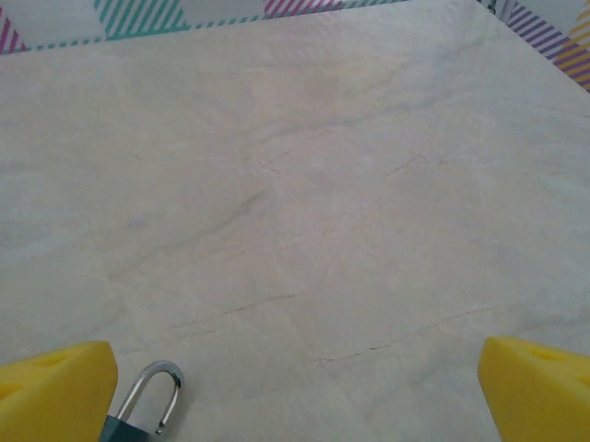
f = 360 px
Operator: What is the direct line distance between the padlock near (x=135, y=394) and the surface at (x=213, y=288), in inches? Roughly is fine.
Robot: 2 inches
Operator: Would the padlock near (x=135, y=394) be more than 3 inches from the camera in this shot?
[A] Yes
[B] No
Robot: A
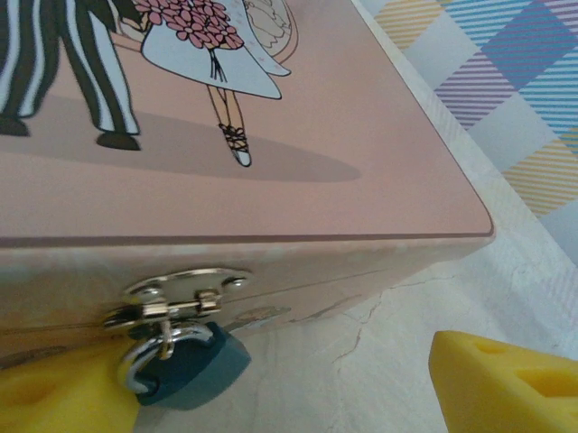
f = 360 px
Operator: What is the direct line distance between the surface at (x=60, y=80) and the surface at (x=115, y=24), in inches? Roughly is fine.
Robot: 1 inch
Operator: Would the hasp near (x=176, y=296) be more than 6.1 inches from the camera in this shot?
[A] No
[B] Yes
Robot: A
